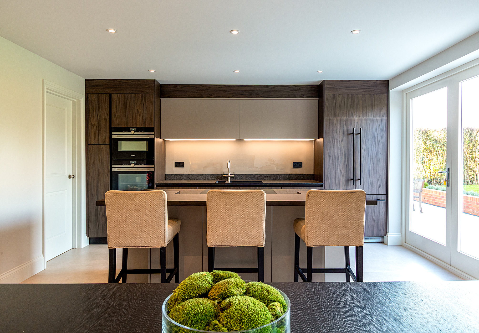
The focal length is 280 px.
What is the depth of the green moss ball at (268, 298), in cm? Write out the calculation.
Edges: (245, 283), (286, 305)
Actual span ≈ 7.8 cm
Apparent span = √((286 − 245)² + (305 − 283)²) = 47 px
Distance = focal length × actual span / apparent span = 280 × 7.8 / 47 = 46.5 cm
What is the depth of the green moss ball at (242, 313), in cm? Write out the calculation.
Edges: (219, 321), (272, 315)
Actual span ≈ 7.6 cm
Apparent span = √((272 − 219)² + (321 − 315)²) = 53 px
Distance = focal length × actual span / apparent span = 280 × 7.6 / 53 = 40.2 cm
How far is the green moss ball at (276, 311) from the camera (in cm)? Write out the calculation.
Edges: (271, 302), (279, 317)
Actual span ≈ 2.6 cm
Apparent span = √((279 − 271)² + (317 − 302)²) = 17 px
Distance = focal length × actual span / apparent span = 280 × 2.6 / 17 = 42.8 cm
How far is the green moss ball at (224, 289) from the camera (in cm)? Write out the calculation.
Edges: (207, 295), (245, 283)
Actual span ≈ 6.6 cm
Apparent span = √((245 − 207)² + (295 − 283)²) = 40 px
Distance = focal length × actual span / apparent span = 280 × 6.6 / 40 = 46.2 cm
